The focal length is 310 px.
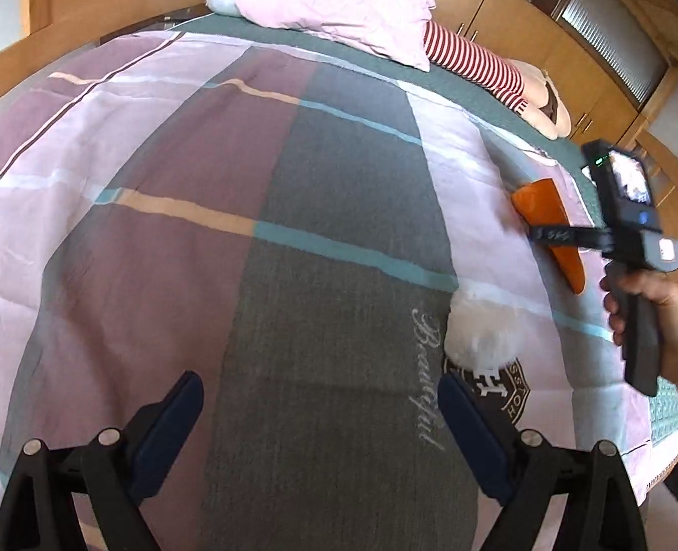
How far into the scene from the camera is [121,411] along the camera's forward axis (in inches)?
4.34

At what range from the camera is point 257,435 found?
5.09 inches

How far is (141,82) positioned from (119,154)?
0.551 feet

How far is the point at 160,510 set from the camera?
9.2 cm

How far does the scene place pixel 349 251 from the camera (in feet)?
0.69

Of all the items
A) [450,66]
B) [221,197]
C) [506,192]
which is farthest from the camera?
[450,66]

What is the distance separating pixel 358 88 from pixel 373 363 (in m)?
0.40

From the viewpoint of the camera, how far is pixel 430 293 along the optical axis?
214mm

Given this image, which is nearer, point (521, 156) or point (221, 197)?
point (221, 197)

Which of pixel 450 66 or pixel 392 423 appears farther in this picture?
pixel 450 66

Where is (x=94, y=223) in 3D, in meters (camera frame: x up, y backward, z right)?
(0.038, -0.156, -0.162)

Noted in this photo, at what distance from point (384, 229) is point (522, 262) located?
0.17 m

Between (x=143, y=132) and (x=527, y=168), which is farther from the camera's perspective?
(x=527, y=168)

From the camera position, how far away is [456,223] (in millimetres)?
275

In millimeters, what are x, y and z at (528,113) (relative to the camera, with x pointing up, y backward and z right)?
(542, -773, 635)

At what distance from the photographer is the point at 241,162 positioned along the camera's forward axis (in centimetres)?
22.9

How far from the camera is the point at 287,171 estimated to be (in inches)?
9.40

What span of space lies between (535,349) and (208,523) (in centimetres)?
26.7

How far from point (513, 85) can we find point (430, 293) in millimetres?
1006

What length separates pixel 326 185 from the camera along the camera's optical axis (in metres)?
0.24

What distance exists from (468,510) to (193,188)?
28.5cm

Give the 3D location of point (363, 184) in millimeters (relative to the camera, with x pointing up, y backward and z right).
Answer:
(79, -259, 22)

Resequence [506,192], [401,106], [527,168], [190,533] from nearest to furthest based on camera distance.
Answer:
[190,533] < [506,192] < [401,106] < [527,168]
